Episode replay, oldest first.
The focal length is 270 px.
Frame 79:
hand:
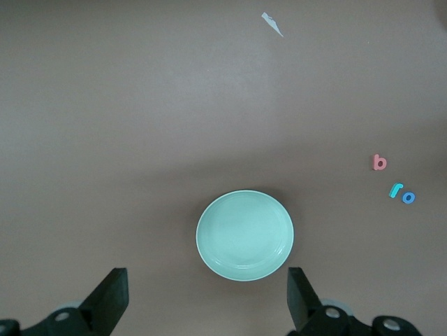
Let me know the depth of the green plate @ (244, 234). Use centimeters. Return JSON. {"answer_cm": 56.5}
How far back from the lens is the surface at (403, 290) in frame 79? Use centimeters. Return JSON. {"answer_cm": 60.7}
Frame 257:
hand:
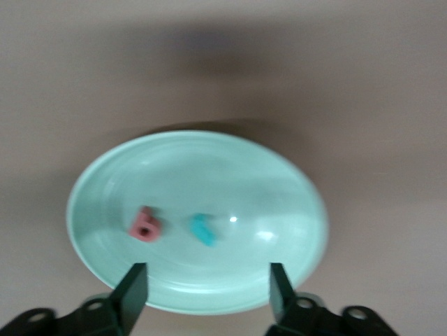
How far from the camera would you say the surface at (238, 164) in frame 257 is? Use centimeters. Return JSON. {"answer_cm": 20.2}
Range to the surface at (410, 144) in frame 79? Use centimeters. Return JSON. {"answer_cm": 54.1}
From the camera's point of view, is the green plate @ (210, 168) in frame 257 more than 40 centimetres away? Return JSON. {"answer": false}
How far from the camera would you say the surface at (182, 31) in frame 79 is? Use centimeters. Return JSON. {"answer_cm": 49.1}
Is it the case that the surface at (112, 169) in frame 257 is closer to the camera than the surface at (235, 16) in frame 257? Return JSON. {"answer": false}
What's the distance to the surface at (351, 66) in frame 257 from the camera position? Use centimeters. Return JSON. {"answer_cm": 17.2}
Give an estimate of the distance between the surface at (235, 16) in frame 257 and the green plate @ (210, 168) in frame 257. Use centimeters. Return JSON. {"answer_cm": 10.1}
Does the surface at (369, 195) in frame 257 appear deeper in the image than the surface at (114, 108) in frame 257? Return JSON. {"answer": true}
